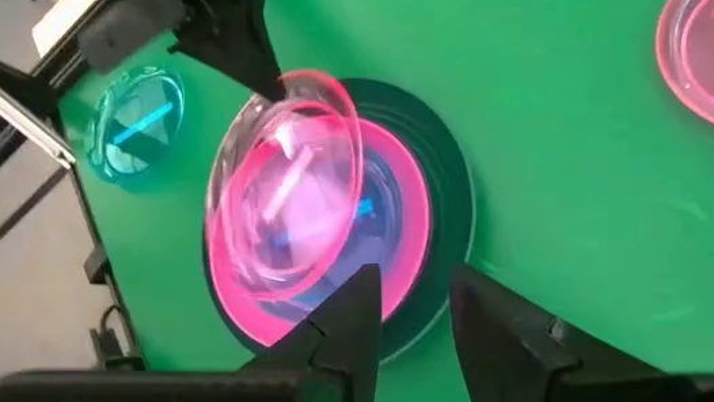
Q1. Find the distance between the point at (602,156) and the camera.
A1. ~31.2 centimetres

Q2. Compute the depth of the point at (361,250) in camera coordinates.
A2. ~33.8 centimetres

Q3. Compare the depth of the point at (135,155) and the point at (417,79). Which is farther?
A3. The point at (135,155)

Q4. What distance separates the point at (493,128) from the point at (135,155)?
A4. ~39.9 centimetres

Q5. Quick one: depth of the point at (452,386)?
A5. ~31.5 centimetres

